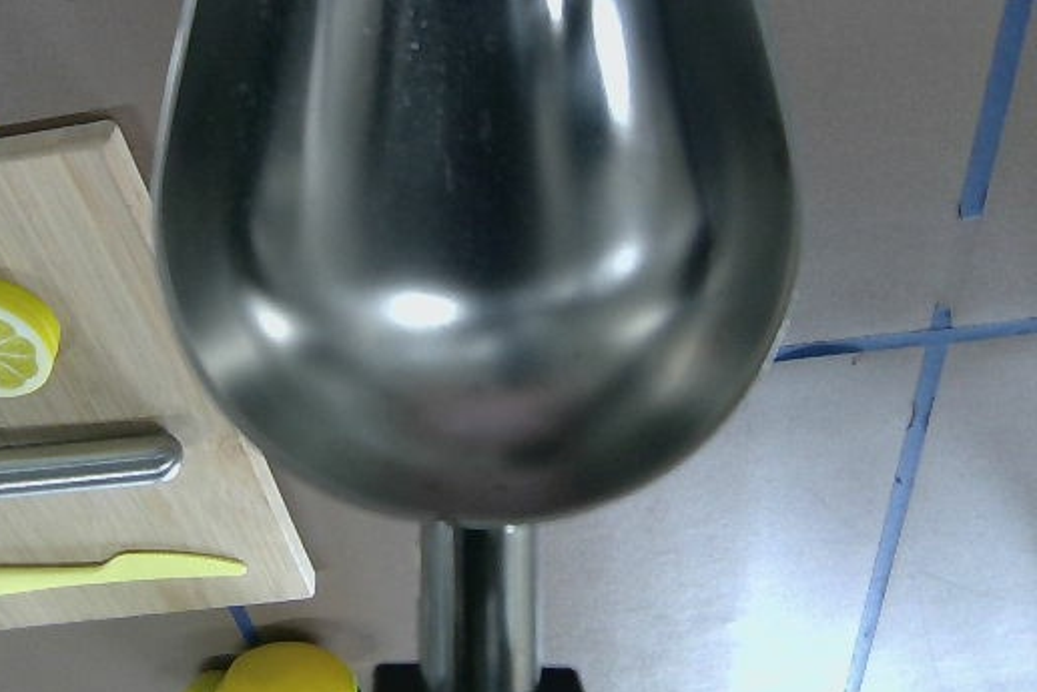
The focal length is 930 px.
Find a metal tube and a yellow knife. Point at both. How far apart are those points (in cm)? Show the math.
Metal tube: pixel (478, 570), depth ≈ 12.1 cm
Yellow knife: pixel (129, 566), depth ≈ 52.5 cm
Difference in the image plane ≈ 22.2 cm
Depth difference = 52.5 - 12.1 = 40.4 cm
Total distance = sqrt(difference in the image plane^2 + depth difference^2) = sqrt(22.2^2 + 40.4^2) = 46.1 cm
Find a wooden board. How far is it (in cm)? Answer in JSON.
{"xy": [45, 211], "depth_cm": 37.5}
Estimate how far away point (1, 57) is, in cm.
35.0
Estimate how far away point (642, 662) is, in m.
0.628
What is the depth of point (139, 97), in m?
0.360
